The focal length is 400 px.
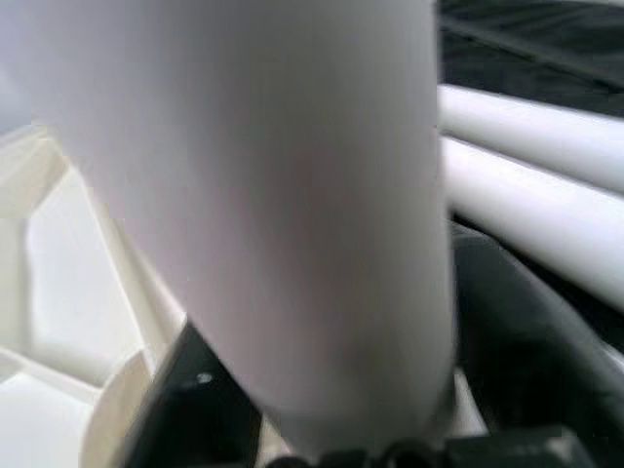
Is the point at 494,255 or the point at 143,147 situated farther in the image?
the point at 494,255

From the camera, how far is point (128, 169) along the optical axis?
48 mm

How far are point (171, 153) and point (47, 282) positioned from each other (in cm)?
22.8

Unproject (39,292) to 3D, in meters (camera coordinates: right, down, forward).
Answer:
(-0.151, 0.035, 0.218)

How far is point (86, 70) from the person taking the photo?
0.041m

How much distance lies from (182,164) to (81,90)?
1.3 centimetres

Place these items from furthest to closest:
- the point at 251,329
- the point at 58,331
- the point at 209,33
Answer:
the point at 58,331
the point at 251,329
the point at 209,33

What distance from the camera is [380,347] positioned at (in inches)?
2.51

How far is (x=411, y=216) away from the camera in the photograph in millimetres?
55

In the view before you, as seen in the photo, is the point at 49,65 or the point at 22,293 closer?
the point at 49,65

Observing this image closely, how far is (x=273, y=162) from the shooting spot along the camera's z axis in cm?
4.5

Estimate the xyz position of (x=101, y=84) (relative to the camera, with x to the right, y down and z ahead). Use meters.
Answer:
(-0.023, -0.015, 0.042)

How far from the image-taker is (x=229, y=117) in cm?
4.3

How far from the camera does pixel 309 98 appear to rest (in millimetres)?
43

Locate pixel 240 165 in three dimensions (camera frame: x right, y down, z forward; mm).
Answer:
(-8, -7, 45)

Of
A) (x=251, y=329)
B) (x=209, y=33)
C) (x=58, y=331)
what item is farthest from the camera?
(x=58, y=331)

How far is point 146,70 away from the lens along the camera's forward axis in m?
0.040

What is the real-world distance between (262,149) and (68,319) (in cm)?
20.0

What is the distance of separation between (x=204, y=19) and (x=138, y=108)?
12 mm

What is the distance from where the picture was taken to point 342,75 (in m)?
0.042

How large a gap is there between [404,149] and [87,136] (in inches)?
1.52
